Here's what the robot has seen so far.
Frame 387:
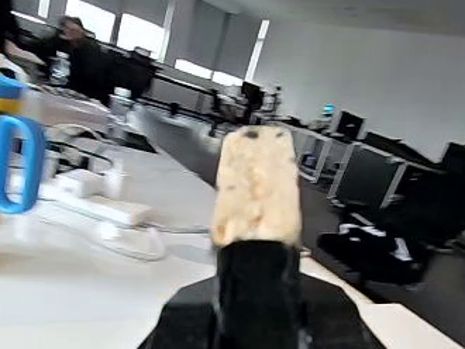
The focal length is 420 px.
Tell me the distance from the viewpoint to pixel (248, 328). ~6.6 centimeters
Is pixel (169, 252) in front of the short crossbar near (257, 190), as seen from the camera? no
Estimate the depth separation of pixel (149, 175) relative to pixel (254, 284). ~105.4 centimeters
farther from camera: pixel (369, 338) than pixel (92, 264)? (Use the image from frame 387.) no
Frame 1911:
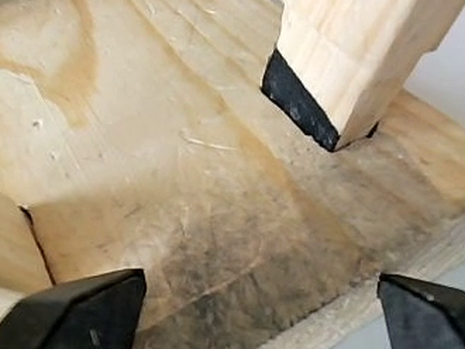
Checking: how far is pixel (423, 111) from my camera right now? ~13.0 centimeters
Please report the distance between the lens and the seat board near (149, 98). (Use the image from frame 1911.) ~15.4 centimeters
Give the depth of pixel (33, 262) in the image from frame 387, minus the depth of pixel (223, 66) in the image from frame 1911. 37.6 centimeters
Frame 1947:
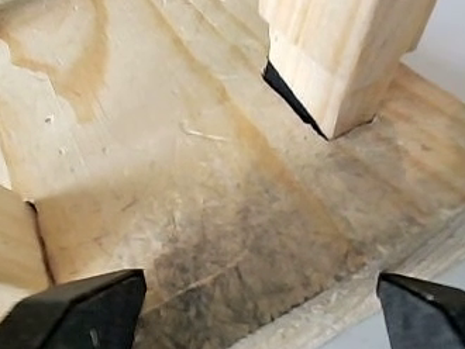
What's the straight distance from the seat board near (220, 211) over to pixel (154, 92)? ~6.2 centimeters
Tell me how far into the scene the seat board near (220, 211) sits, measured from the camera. ~11.0 centimeters
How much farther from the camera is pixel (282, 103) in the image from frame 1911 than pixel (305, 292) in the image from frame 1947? 4.9 centimeters
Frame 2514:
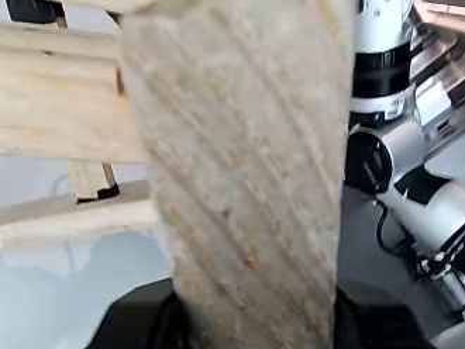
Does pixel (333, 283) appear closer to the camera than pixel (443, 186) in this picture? yes
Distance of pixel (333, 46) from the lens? ~6.8 centimeters
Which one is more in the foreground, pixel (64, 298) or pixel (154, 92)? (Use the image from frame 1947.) pixel (64, 298)
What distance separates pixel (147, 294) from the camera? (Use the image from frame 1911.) ~10.0 centimeters
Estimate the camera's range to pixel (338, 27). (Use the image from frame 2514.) ~6.8 centimeters
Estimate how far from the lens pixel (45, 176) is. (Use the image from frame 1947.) ~14.0 centimeters
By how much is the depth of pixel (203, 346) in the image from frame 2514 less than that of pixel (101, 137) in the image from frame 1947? 6.9 centimeters
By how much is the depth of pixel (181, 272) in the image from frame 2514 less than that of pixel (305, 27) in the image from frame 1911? 4.5 centimeters
